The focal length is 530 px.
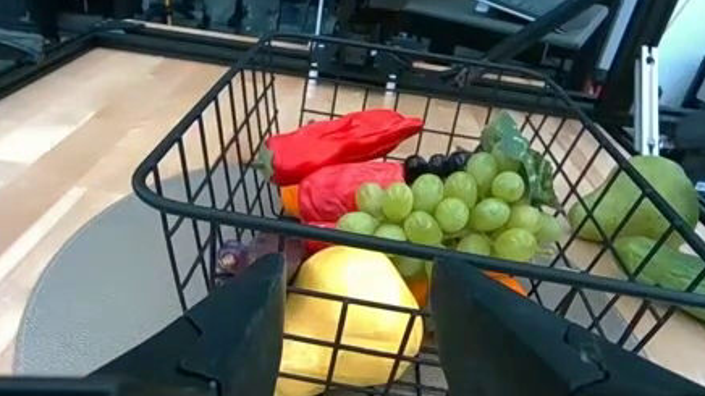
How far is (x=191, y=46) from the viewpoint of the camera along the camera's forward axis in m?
0.795

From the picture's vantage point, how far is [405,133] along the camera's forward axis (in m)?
0.393

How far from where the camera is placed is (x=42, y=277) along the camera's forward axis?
1.074 ft

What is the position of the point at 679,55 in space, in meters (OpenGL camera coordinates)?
(1.863, 0.815, -3.096)

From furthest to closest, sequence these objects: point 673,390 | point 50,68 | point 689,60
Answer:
point 689,60, point 50,68, point 673,390

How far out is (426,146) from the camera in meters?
0.633

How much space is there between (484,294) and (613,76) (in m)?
0.763

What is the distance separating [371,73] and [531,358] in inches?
27.54

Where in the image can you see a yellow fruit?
(354, 312)

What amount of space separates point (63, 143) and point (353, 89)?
0.394 m

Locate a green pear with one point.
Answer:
(667, 188)

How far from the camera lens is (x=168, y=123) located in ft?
1.904

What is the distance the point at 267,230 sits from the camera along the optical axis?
191 millimetres

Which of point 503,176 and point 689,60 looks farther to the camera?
point 689,60

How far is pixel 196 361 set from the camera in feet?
0.203

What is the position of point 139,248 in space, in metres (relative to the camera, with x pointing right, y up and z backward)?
(-0.156, -0.037, -0.373)

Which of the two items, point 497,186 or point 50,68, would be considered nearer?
point 497,186

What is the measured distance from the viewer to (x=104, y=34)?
768mm

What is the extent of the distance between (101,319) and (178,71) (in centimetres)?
51.7
